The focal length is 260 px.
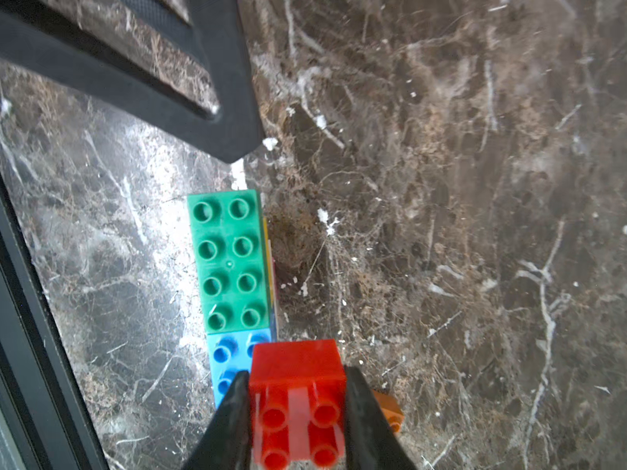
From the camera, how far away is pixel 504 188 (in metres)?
0.217

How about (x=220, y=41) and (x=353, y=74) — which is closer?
(x=220, y=41)

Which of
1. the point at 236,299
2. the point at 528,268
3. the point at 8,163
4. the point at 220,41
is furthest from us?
the point at 528,268

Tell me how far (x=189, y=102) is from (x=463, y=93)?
0.204 m

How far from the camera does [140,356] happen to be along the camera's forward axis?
20.1 centimetres

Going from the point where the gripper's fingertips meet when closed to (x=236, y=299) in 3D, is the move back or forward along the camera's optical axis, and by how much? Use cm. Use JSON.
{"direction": "forward", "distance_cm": 2.8}

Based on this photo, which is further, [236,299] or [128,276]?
[128,276]

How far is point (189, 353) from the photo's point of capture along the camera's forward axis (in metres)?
0.205

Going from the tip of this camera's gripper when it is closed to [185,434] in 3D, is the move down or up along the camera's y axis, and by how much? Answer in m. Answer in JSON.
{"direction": "down", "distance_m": 0.106}

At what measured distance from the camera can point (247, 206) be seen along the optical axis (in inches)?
4.59

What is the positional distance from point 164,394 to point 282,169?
195mm

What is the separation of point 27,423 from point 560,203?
0.458 metres

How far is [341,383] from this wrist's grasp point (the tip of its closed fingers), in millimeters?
18

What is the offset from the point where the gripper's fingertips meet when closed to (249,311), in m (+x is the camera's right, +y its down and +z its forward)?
(-0.025, -0.017, 0.029)

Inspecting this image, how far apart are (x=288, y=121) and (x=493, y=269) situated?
0.197m

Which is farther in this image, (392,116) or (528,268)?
(528,268)

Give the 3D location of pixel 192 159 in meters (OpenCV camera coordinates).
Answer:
(-0.087, -0.051, 0.185)

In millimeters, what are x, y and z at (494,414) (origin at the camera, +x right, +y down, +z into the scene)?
(161, 150, 247)

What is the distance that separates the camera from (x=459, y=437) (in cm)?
24.6

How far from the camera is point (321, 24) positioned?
183 millimetres

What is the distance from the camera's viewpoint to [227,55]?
2.52 inches

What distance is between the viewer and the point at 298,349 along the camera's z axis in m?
0.097

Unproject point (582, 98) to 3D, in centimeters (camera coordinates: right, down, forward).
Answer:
(20.4, -9.7, 21.4)

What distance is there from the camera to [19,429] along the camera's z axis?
19.5 centimetres

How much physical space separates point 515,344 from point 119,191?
0.340 m

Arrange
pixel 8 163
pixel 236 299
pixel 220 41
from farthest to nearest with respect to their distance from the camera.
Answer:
1. pixel 8 163
2. pixel 236 299
3. pixel 220 41

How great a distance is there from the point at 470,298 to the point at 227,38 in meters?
0.241
